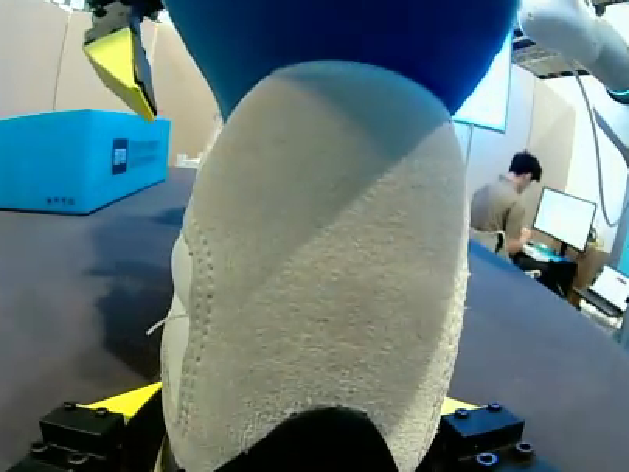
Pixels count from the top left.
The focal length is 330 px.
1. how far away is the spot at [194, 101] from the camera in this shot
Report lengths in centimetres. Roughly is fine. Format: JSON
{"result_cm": 229}
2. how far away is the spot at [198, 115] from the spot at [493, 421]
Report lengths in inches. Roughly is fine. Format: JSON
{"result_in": 103}
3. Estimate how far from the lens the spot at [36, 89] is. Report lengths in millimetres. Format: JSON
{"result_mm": 1560}
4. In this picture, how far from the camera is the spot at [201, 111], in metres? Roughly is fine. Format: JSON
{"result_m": 2.30}
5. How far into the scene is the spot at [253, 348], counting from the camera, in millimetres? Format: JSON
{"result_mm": 57}
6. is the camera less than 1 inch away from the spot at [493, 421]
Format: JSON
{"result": false}
